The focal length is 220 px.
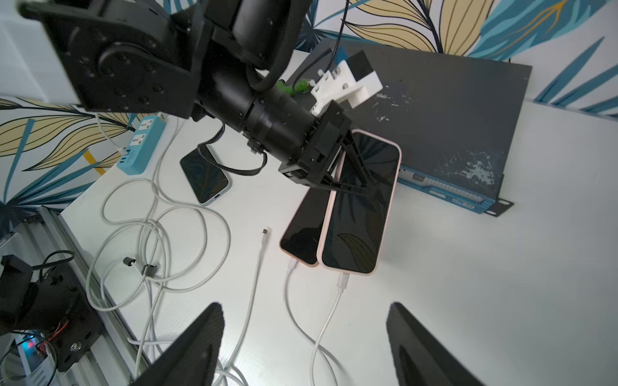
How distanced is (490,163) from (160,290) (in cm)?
55.2

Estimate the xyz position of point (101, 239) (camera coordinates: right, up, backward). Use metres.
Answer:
(-0.420, -0.096, -0.451)

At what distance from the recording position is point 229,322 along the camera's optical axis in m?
0.327

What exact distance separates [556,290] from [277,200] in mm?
405

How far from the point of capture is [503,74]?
1.301 ft

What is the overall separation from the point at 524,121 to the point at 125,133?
37.14 inches

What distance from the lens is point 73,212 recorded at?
507 millimetres

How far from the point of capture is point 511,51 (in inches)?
15.63

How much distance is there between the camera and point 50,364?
34.1 centimetres

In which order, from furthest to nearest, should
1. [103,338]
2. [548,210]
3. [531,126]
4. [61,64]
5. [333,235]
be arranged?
[531,126]
[103,338]
[548,210]
[333,235]
[61,64]

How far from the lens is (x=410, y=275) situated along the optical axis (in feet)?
1.015

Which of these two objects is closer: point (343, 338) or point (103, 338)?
point (343, 338)

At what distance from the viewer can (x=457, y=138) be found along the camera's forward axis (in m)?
0.350

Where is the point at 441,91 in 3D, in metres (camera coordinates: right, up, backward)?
(0.256, 0.171, -0.405)

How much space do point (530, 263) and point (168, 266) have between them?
1.831 ft

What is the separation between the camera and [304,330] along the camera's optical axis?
11.89 inches

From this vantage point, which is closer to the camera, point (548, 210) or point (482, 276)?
point (482, 276)

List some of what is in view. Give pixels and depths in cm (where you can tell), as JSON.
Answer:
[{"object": "white charging cable", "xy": [343, 284]}, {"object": "white table", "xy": [485, 267], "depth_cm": 29.8}, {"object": "phone", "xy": [360, 227], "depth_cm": 24.9}, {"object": "dark box", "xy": [451, 116], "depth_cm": 37.3}]
